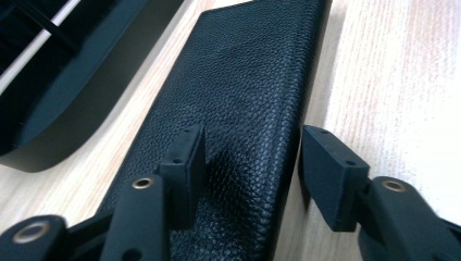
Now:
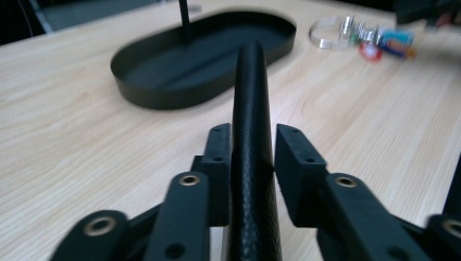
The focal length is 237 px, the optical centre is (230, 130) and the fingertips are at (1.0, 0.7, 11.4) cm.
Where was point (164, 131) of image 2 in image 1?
[60, 192]
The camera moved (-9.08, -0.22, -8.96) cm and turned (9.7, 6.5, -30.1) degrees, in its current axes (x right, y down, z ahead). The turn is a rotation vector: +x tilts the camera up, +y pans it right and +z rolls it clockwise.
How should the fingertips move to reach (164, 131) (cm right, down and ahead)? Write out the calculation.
In image 1: (60, 192)
Lens distortion: small
Without the rotation = (60, 192) rotated by (-9.7, -6.5, 30.1) degrees = (-10, 127)
Disparity in x = -10 - 164 = -174 px
Pixels from centre = -10 - 230 = -240 px
Depth = (focal length * move right - pixels from centre * move ahead) / disparity = (237 * (-9.08) - (-240) * (-8.96)) / (-174) = (-2151.96 - 2150.4) / (-174) = -4302.36 / (-174) = 24.7 cm
Right of the camera = (x - centre x) * depth / focal length = (164 - 230) * 24.7 / 237 = -6.9 cm
Down from the camera = (y - centre y) * depth / focal length = (131 - 130) * 24.7 / 237 = 0.1 cm
From the fingertips = (right, down, depth) - fingertips = (-6.9, 0.1, 24.7) - (1.0, 0.7, 11.4) = (-7.9, -0.6, 13.3) cm
If I closed now, would that point be between the fingertips? no
